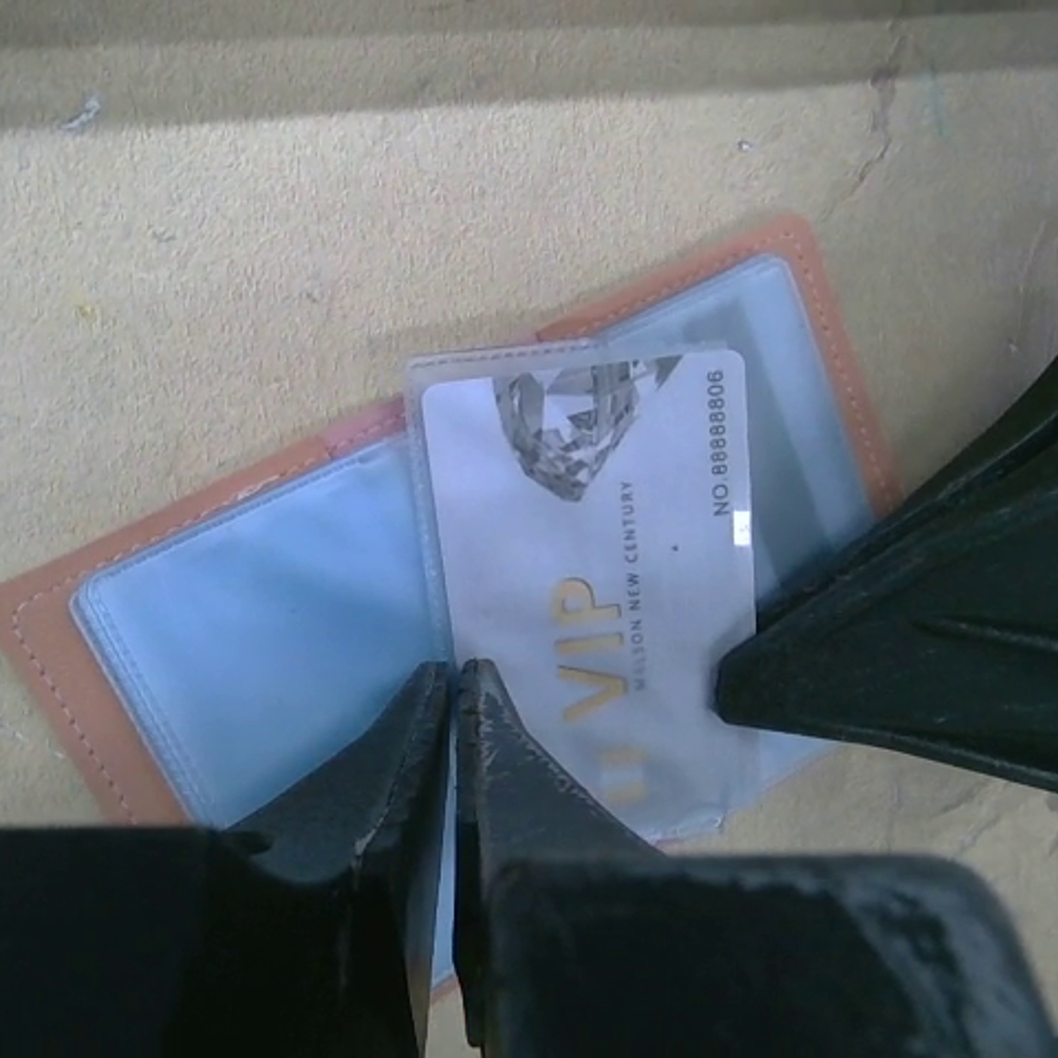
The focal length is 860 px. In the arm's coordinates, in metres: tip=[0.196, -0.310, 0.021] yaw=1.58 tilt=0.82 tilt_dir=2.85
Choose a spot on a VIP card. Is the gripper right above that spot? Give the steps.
VIP card: pixel (611, 574)
Going straight down, the gripper lands at: (440, 669)
Offset right in the image ≈ 0.029 m
Offset up in the image ≈ 0.018 m
Image right, in the arm's axes = (cos(yaw), sin(yaw)) = (cos(1.58), sin(1.58)) = (-0.009, 1.000)
Image up, in the arm's axes = (-sin(yaw), cos(yaw)) = (-1.000, -0.009)
Move = offset right · image right + offset up · image up = 0.029 · (-0.009, 1.000) + 0.018 · (-1.000, -0.009) = (-0.018, 0.029) m
Goal = tip + move = (0.196, -0.310) + (-0.018, 0.029) = (0.178, -0.281) m
Distance to move = √((-0.018)² + 0.029²) = 0.034 m
Lined up (within 0.02 m)? 0.034 ≥ 0.02, so no
